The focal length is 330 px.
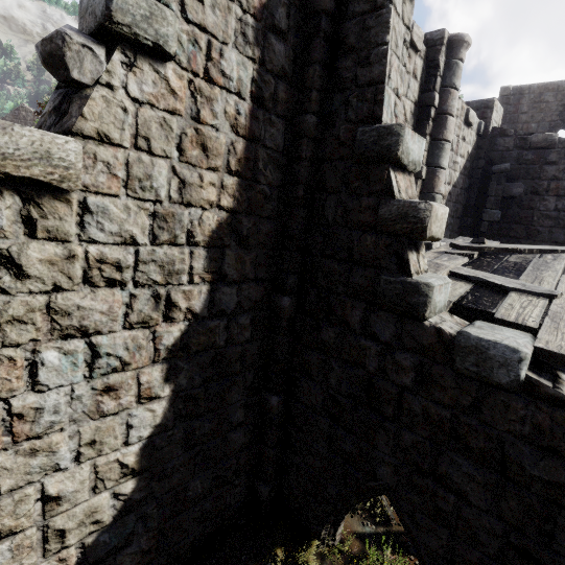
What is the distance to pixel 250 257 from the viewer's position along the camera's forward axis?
15.7ft

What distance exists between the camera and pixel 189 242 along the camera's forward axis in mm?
4028

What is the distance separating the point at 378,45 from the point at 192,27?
2.36 m

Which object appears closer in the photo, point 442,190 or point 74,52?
point 74,52

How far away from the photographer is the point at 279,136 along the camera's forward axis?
473 centimetres

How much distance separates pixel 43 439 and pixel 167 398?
4.21 ft

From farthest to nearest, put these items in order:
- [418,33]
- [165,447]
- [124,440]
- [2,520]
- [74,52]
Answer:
[418,33]
[165,447]
[124,440]
[2,520]
[74,52]

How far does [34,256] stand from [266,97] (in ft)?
10.9

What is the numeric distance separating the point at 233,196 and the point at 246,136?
2.64 feet

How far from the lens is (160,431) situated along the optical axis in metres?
4.30

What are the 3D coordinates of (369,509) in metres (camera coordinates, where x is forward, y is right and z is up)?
(6.18, 1.59, -4.14)

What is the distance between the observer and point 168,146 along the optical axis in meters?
3.60

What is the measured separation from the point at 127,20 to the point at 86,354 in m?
3.17

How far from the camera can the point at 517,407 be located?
3.40 metres

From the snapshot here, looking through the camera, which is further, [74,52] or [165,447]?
[165,447]

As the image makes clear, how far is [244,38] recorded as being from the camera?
3993 millimetres

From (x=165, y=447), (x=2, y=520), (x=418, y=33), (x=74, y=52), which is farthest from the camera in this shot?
(x=418, y=33)

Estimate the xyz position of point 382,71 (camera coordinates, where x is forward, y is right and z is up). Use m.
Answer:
(4.23, 1.30, 2.73)

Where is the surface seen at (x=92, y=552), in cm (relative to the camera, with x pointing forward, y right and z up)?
(397, -218, -310)

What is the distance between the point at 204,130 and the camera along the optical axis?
12.7 ft

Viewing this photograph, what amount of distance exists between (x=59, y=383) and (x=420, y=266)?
4343 mm

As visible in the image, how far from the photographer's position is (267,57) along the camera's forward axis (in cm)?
430

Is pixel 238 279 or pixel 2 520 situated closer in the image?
pixel 2 520
